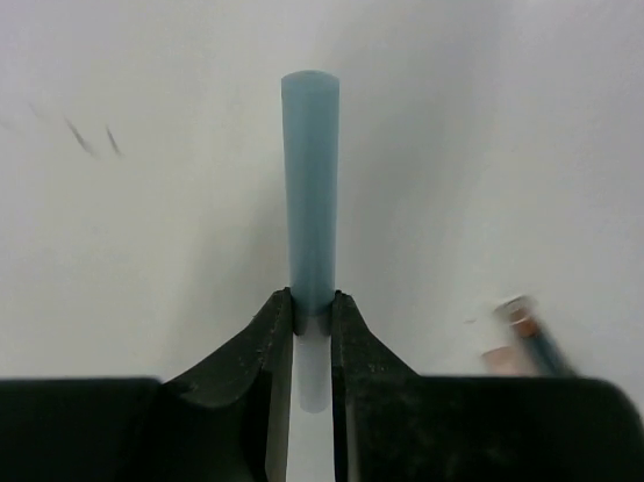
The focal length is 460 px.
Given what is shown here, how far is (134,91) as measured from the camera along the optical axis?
0.634ft

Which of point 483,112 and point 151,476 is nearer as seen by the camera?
point 151,476

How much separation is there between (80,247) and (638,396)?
28.2cm

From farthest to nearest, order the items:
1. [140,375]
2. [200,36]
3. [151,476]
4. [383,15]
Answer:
[140,375], [200,36], [383,15], [151,476]

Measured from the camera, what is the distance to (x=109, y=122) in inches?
8.01

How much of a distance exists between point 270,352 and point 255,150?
11.6 centimetres

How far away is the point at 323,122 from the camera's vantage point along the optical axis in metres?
0.11

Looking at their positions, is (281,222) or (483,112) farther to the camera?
(281,222)

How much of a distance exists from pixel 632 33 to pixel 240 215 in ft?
0.53

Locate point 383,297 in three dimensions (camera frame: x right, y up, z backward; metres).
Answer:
(0.028, -0.026, -0.209)

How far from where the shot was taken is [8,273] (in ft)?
0.88

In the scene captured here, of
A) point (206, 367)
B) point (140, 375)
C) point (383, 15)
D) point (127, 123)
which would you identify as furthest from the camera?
point (140, 375)

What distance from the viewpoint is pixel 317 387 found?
0.548 feet

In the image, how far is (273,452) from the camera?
0.305 ft

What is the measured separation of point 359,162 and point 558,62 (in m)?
0.08

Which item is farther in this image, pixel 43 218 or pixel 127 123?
pixel 43 218

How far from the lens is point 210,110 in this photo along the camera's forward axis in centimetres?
18.8

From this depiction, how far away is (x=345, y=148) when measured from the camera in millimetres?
181

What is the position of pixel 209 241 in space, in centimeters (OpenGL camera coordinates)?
(-5.3, 0.0, -22.0)

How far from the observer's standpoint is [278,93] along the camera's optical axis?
0.582ft

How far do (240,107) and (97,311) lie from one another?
157 millimetres

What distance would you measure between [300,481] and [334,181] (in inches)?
9.51

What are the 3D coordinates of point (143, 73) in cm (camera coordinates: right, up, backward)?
(-7.3, 6.9, -18.8)
